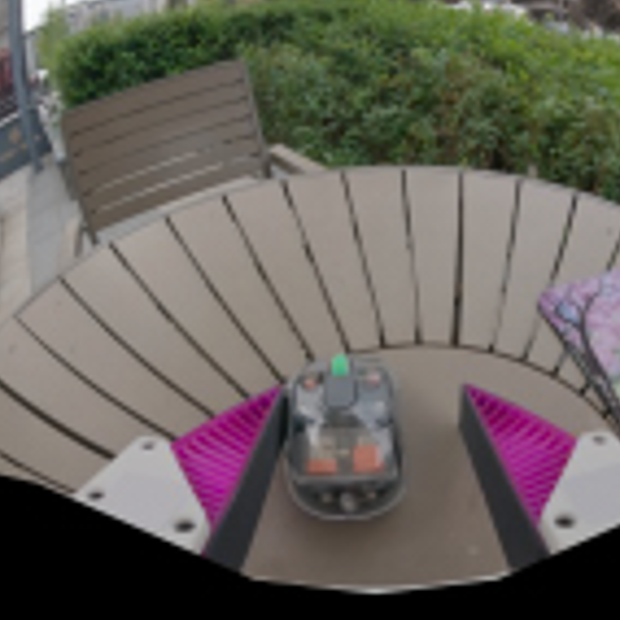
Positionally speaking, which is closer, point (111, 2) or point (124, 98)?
point (124, 98)

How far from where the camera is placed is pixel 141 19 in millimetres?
2243

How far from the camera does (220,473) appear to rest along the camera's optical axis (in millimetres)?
108

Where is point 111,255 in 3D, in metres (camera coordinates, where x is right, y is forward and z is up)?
(-0.219, 0.373, 0.049)

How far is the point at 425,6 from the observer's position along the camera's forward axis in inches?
86.18

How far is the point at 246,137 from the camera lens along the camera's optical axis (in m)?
0.862

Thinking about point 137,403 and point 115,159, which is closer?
point 137,403

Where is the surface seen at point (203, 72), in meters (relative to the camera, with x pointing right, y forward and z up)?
(-0.286, 0.770, 0.553)

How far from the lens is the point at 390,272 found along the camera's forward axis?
1.000ft

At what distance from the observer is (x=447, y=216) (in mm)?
356

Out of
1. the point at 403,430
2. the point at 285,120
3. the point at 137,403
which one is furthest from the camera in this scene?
the point at 285,120

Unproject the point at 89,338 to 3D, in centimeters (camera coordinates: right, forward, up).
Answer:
(-18.9, 28.4, -3.2)

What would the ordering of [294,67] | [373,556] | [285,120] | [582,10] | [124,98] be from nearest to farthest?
[373,556]
[124,98]
[294,67]
[285,120]
[582,10]

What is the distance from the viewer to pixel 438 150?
167.2 cm

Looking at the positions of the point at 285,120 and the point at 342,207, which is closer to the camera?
the point at 342,207

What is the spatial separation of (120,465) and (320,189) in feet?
1.252

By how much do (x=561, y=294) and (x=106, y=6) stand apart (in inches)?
219.29

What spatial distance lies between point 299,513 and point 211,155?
2.768ft

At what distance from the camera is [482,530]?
0.502 ft

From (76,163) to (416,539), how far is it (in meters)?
0.924

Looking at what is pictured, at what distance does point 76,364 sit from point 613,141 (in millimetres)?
1617

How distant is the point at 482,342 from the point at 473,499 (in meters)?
0.112

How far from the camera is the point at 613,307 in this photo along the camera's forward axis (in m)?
0.231
